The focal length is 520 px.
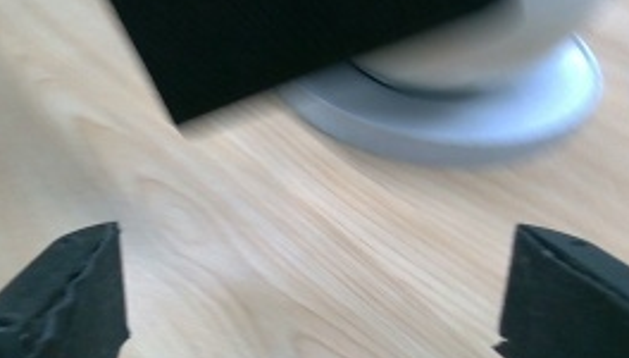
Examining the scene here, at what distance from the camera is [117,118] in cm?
24.4

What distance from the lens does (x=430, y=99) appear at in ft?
0.821

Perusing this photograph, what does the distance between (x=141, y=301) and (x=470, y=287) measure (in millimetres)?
118

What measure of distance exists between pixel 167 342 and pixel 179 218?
55 mm

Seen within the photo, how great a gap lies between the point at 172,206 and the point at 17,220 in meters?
0.060

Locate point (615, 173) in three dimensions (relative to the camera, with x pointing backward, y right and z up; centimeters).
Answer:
(-24.5, 13.4, 0.2)

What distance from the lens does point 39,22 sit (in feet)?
1.003

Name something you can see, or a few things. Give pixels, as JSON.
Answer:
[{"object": "case", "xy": [289, 5]}]

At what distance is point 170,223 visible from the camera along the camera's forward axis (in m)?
0.200

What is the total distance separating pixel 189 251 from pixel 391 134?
102mm

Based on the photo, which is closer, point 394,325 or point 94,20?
point 394,325

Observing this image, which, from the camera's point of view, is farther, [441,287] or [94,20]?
[94,20]

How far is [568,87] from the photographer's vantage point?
268mm

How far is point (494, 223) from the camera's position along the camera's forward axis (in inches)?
8.49

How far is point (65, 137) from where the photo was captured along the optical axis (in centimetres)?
23.2

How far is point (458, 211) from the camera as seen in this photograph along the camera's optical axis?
21.9 cm

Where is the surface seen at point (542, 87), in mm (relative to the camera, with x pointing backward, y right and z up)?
(-266, 110, 44)

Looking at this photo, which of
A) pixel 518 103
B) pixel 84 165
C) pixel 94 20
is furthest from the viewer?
pixel 94 20
